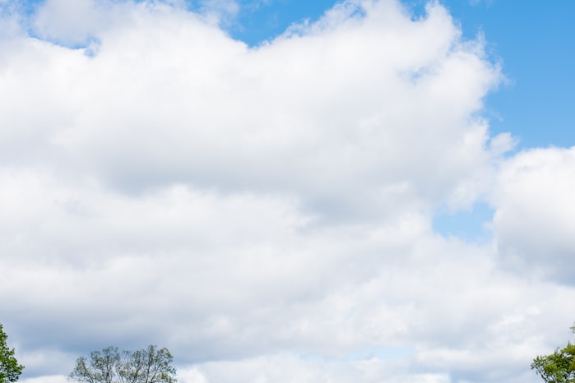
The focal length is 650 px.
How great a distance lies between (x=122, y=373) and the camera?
77.9m

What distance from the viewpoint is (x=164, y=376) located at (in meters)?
78.5

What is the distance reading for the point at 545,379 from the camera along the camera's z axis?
77797mm

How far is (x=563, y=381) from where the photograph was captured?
249 ft
